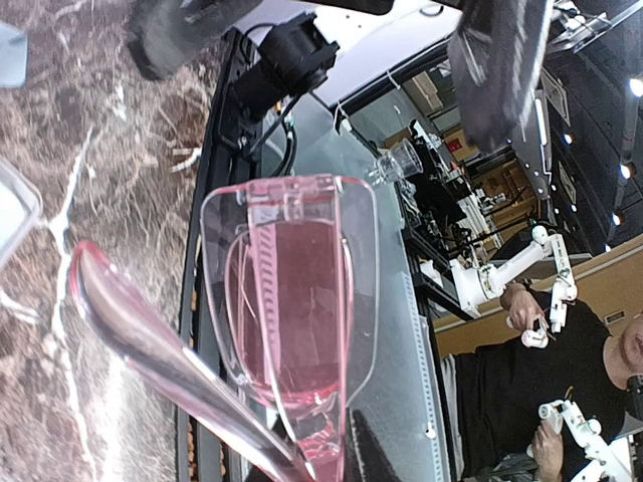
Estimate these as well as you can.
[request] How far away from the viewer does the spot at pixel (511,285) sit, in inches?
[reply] Approximately 34.5 inches.
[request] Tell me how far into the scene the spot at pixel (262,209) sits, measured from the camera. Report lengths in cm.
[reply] Approximately 7.9 centimetres.
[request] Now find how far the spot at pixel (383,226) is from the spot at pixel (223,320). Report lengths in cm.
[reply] Approximately 62.1 centimetres.
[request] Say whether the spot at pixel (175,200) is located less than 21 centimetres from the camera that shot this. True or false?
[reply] False.
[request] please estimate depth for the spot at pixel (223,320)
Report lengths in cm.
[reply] Approximately 8.4 centimetres.
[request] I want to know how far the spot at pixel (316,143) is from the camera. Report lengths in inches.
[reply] Approximately 23.2 inches.
